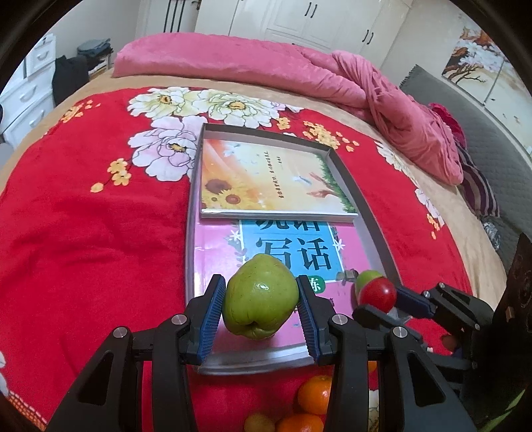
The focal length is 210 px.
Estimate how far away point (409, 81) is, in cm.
125.0
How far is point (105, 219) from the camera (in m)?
0.168
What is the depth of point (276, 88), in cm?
55.7
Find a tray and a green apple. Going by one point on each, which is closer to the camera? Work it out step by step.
Tray: at (372, 219), depth ≈ 25.1 cm
Green apple: at (260, 300), depth ≈ 9.1 cm
Comparison: 9.1 < 25.1
Closer to the camera: green apple
